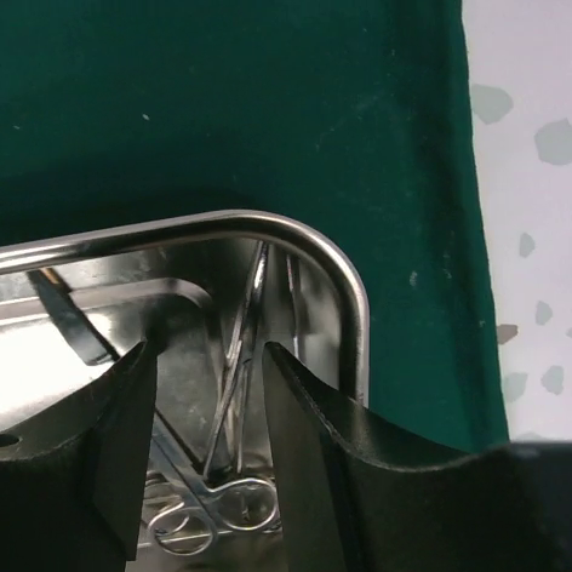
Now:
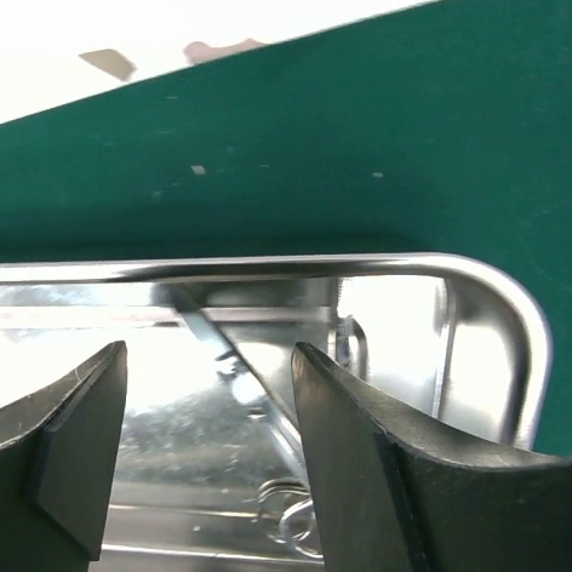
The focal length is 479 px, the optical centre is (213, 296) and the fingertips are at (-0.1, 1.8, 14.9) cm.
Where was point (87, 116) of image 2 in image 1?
out of view
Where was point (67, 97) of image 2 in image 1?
out of view
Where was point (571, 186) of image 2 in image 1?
[349, 97]
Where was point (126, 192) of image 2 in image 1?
out of view
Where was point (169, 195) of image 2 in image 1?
out of view
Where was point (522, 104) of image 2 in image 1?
[280, 11]
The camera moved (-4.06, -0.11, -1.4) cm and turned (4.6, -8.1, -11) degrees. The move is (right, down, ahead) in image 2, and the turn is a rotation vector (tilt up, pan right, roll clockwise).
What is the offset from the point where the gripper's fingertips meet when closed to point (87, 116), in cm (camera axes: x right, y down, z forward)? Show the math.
Same point in image 1: out of view, so can't triangulate
Depth ~ 15.0 cm
Right of the camera = (x - centre x) * depth / focal length = (87 - 213) * 15.0 / 479 = -3.9 cm
Down from the camera = (y - centre y) * depth / focal length = (116 - 296) * 15.0 / 479 = -5.6 cm
From the fingertips = (right, down, depth) - fingertips = (-3.9, -5.6, 15.0) - (-0.1, 1.8, 14.9) = (-3.8, -7.4, 0.1) cm
Between the fingers? no
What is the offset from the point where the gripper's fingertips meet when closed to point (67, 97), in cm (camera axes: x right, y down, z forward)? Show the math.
Same point in image 1: out of view, so can't triangulate
Depth ~ 14.9 cm
Right of the camera = (x - centre x) * depth / focal length = (67 - 213) * 14.9 / 479 = -4.5 cm
Down from the camera = (y - centre y) * depth / focal length = (97 - 296) * 14.9 / 479 = -6.2 cm
From the fingertips = (right, down, depth) - fingertips = (-4.5, -6.2, 14.9) - (-0.1, 1.8, 14.9) = (-4.4, -8.0, 0.0) cm
Between the fingers? no
